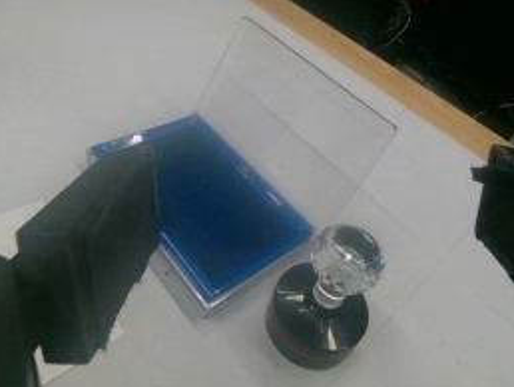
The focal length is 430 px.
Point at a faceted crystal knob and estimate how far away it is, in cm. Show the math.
Position in the image: (347, 260)
Endpoints: (313, 267), (383, 267)
Size in the image = 383 − 313 = 70 px
Actual size ≈ 3.2 cm
Distance = focal length × actual size / size in the image = 430 × 3.2 / 70 = 19.7 cm
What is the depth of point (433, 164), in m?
0.388
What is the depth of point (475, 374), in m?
0.247
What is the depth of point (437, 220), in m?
0.335
